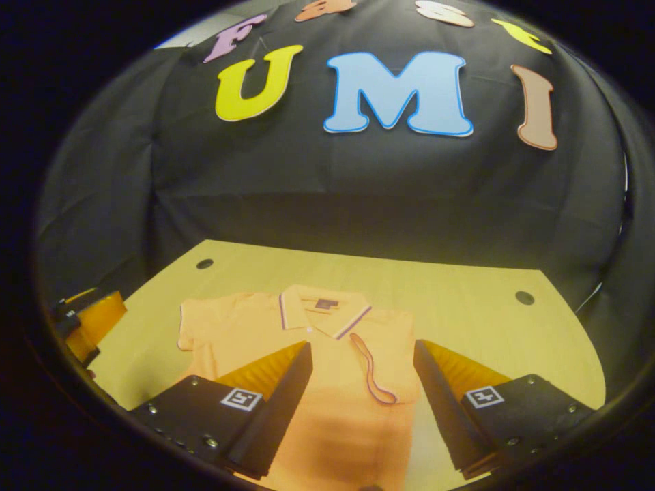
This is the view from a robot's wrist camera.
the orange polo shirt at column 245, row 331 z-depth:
34.8cm
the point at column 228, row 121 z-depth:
52.6cm
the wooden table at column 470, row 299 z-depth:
37.9cm
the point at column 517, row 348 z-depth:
23.1cm
